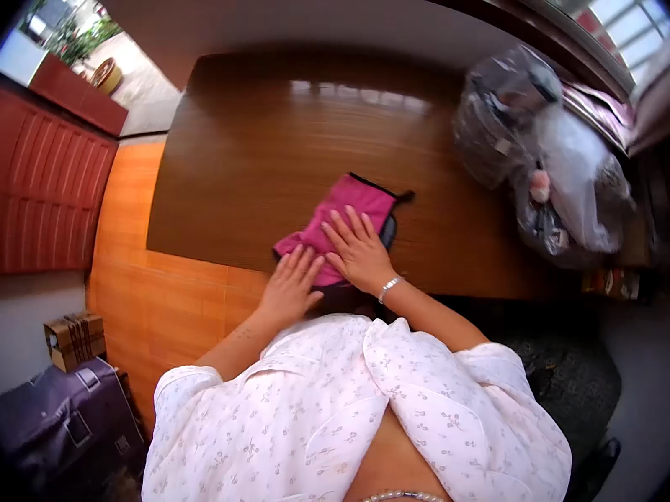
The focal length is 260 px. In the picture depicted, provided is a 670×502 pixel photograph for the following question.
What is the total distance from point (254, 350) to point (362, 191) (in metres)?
0.361

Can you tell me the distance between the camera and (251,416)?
0.182 metres

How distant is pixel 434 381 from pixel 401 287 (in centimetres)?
23.9

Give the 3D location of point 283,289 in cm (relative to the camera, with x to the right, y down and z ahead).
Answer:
(-9.6, 7.2, 47.6)

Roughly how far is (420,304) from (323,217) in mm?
245

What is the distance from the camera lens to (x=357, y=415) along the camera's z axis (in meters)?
0.160

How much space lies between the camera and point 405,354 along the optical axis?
26.6 centimetres

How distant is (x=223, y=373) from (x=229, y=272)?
1.097m

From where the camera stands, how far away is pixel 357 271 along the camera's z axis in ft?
1.590

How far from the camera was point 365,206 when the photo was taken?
51.5cm

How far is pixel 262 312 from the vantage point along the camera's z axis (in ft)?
1.484

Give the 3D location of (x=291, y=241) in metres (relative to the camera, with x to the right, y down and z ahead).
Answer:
(-0.086, -0.019, 0.509)

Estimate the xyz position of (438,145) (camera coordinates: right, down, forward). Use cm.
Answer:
(23.1, -23.6, 51.2)

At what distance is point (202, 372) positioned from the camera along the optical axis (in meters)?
0.297

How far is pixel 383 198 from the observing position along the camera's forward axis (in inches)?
20.44

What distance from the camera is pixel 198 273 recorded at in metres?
1.299

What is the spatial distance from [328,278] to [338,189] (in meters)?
0.177

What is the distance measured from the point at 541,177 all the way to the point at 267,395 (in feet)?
2.043
